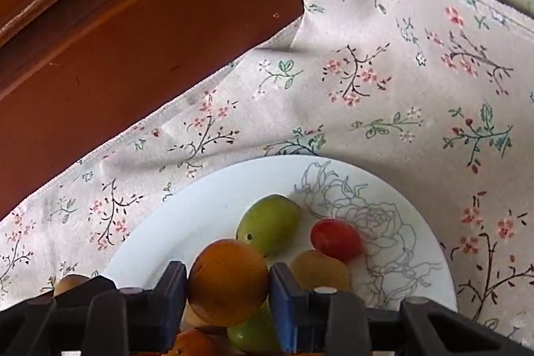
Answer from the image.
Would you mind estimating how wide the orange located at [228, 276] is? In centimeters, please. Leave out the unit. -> 2.6
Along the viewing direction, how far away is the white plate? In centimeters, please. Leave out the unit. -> 17.9
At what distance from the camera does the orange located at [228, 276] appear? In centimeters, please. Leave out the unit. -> 13.2
